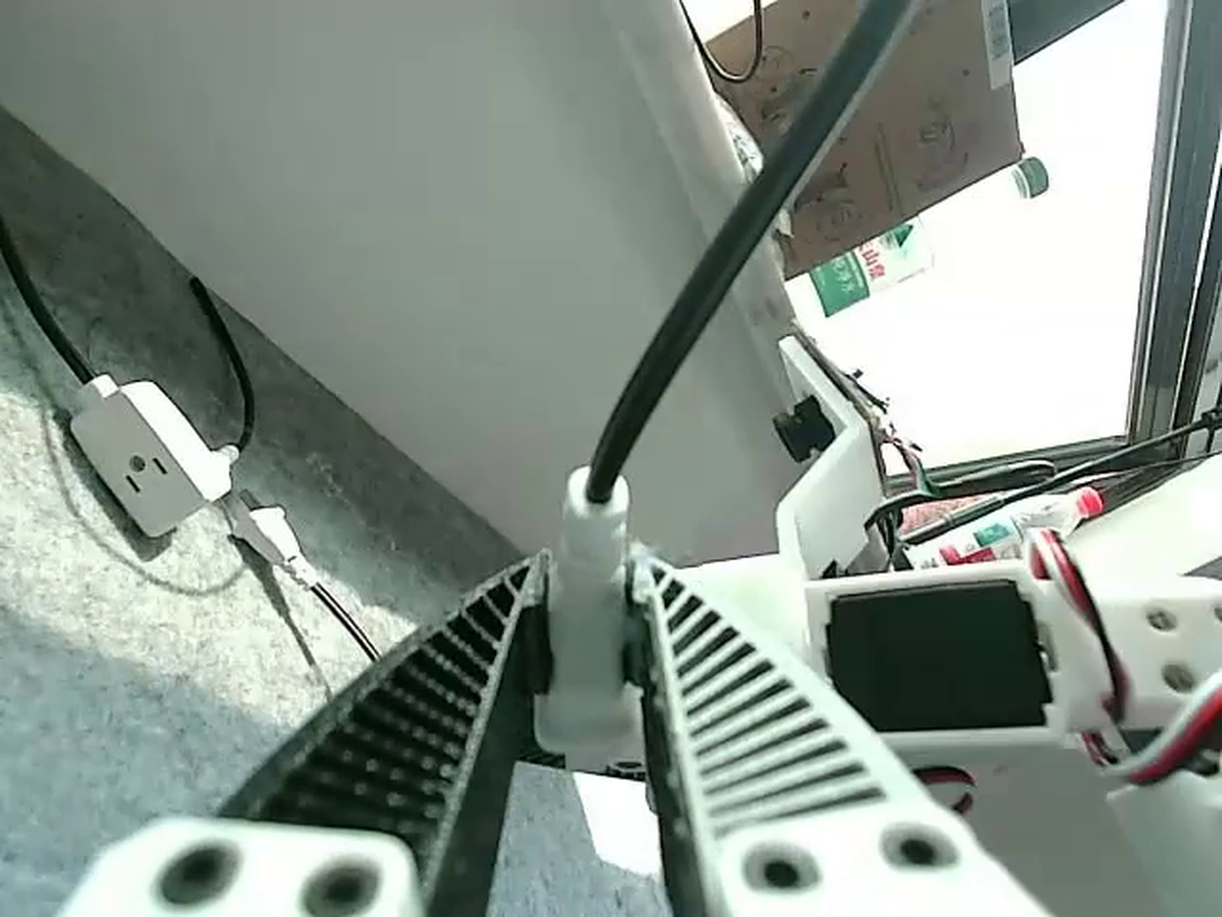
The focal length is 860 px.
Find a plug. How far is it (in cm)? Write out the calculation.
Location: (138, 440)
Edge pixels: (96, 376), (201, 507)
Span in the image = sqrt((201 - 96)^2 + (507 - 376)^2) = 168 px
Actual span: about 6.2 cm
Depth = focal length * actual span / span in the image = 860 * 6.2 / 168 = 31.7 cm
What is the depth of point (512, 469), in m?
0.612
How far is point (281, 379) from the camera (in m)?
0.481
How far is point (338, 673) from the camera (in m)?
0.405
